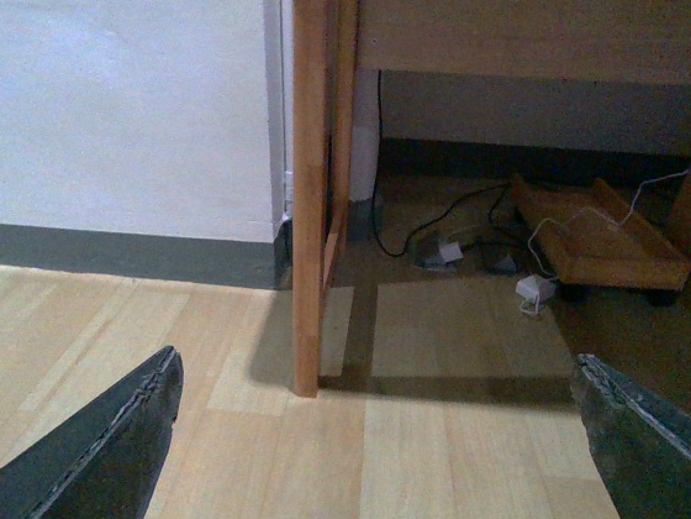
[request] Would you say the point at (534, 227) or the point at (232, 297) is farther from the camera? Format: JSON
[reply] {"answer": "point at (534, 227)"}
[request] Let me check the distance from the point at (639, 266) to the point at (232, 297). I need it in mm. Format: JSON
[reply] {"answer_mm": 813}
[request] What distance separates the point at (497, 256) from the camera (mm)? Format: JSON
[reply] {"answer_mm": 1166}
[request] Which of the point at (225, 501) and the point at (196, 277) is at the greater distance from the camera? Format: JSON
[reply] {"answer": "point at (196, 277)"}
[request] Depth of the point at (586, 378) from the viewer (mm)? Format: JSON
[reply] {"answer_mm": 96}
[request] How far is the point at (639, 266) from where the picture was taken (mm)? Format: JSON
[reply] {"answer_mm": 985}
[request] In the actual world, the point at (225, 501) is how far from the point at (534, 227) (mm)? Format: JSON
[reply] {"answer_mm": 966}
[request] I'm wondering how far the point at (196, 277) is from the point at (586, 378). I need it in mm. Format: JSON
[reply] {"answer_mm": 1069}
